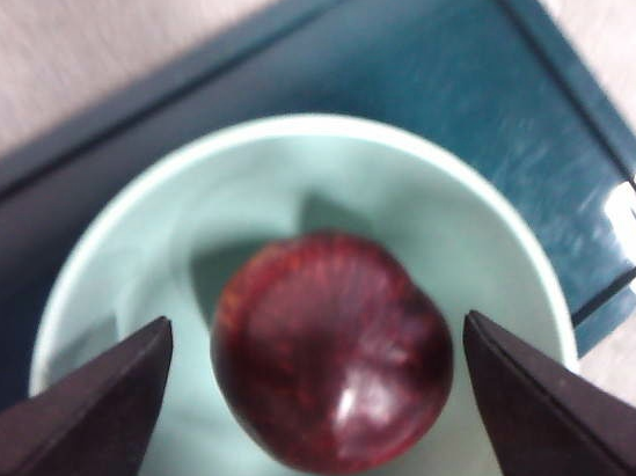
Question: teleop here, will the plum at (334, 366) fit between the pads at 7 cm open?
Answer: yes

